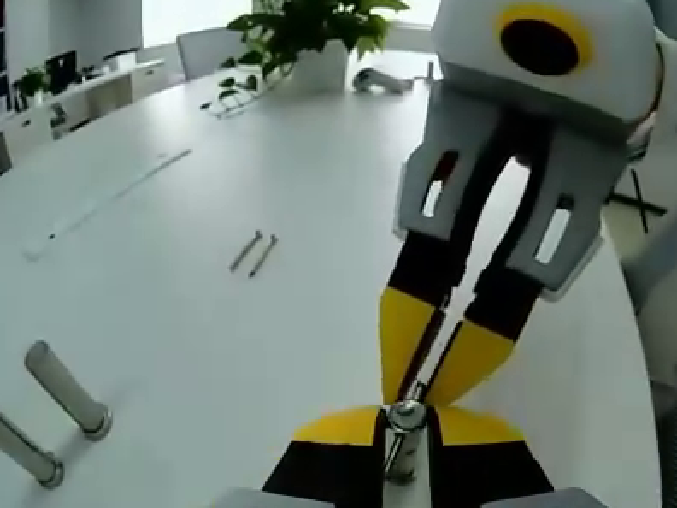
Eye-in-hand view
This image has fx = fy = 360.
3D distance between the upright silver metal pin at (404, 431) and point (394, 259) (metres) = 0.184
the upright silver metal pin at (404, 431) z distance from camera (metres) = 0.113
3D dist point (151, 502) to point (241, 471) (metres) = 0.056
